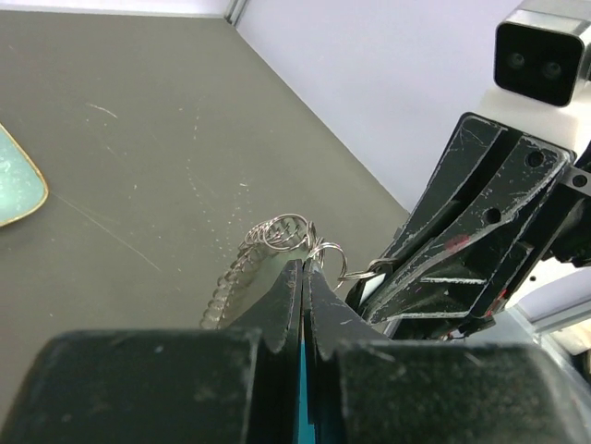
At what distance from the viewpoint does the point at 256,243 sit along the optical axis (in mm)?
174

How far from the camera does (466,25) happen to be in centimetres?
64.6

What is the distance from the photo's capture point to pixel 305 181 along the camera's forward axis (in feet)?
2.15

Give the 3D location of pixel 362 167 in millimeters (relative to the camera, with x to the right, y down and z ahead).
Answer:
(137, -121, 797)

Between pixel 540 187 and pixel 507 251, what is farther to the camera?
pixel 507 251

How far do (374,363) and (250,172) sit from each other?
0.57 meters

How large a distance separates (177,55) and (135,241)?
41.8 centimetres

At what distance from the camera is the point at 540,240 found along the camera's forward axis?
0.626ft

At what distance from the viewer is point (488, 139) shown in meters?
0.18

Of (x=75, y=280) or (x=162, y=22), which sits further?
(x=162, y=22)

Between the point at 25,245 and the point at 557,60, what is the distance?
44.6 cm

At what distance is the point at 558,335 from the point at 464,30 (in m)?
0.68

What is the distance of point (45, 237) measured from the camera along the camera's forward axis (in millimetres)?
368

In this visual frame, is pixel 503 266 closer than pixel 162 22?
Yes

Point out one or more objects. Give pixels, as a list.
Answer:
- rings [284, 232]

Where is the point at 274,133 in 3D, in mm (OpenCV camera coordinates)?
(-49, -169, 689)

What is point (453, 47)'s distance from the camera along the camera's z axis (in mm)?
670

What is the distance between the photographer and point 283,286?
11.2cm
